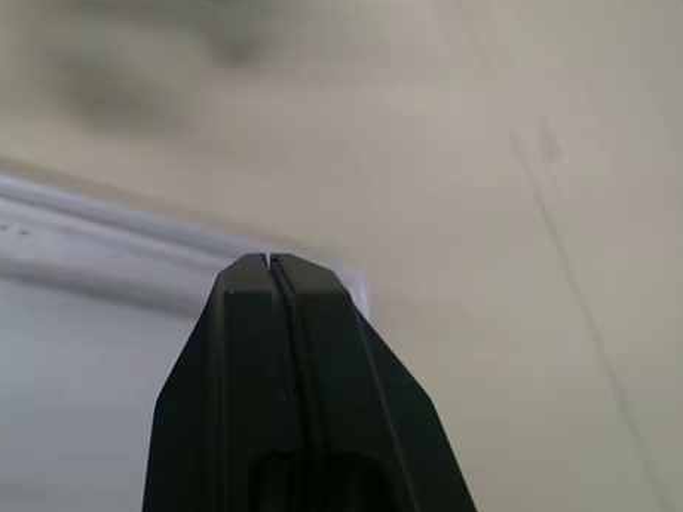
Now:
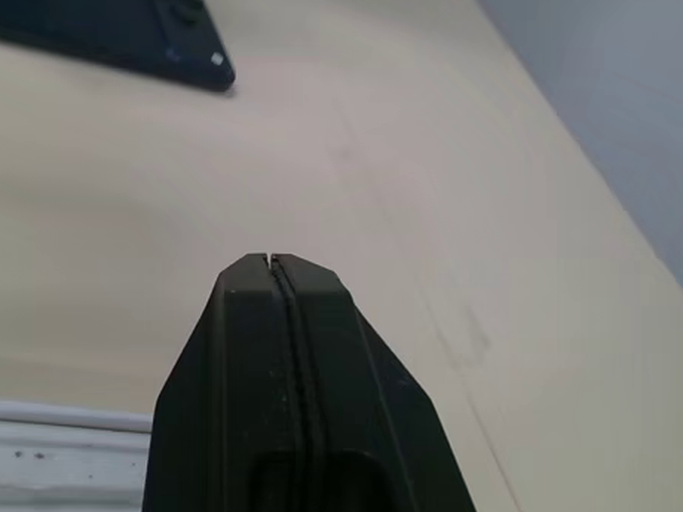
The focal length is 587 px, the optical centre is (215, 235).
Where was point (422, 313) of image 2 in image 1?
[488, 121]
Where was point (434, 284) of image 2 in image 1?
[504, 101]
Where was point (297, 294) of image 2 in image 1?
on the gripper
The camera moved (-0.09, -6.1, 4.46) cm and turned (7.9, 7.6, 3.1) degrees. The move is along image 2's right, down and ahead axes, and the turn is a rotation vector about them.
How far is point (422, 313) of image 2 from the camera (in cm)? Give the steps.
Same point in image 1: (488, 121)
Lens distortion: small
With the camera's turn undone = (488, 121) rotated by (-7.9, -7.6, -3.1) degrees = (390, 195)
Parallax in y = 195 - 313 = -118 px
Pixels from centre = 195 - 235 = -40 px
Depth = (focal length * move down - pixels from centre * move ahead) / parallax = (587 * (-6.1) - (-40) * 4.46) / (-118) = (-3580.7 - (-178.4)) / (-118) = -3402.3 / (-118) = 28.8 cm
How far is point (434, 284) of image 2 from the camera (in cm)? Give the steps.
Same point in image 1: (504, 101)
Lens distortion: small
With the camera's turn undone = (504, 101) rotated by (-7.9, -7.6, -3.1) degrees = (403, 177)
Parallax in y = 177 - 284 = -107 px
Pixels from centre = 177 - 235 = -58 px
Depth = (focal length * move down - pixels from centre * move ahead) / parallax = (587 * (-6.1) - (-58) * 4.46) / (-107) = (-3580.7 - (-258.68)) / (-107) = -3322.02 / (-107) = 31.0 cm
